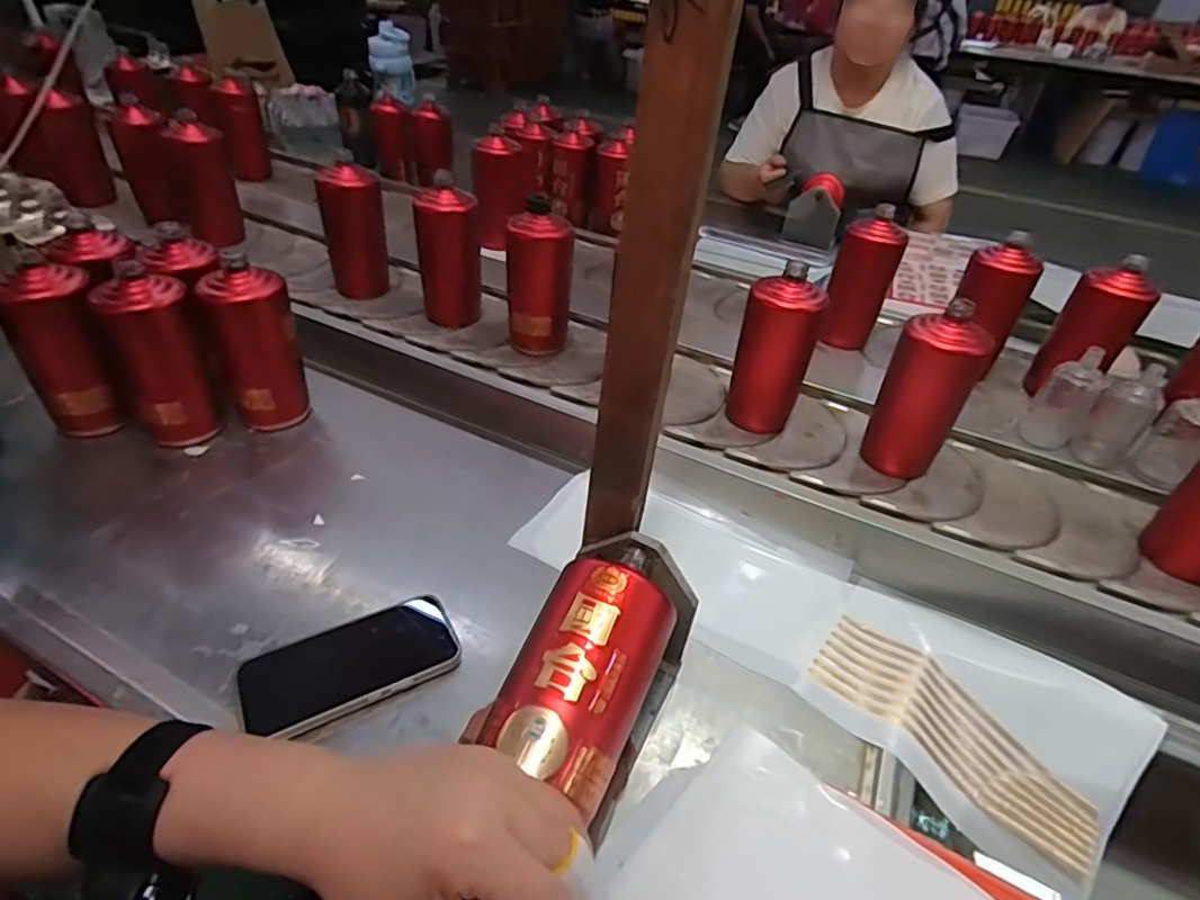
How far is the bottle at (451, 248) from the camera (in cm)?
86.2
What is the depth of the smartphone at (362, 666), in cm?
49.2
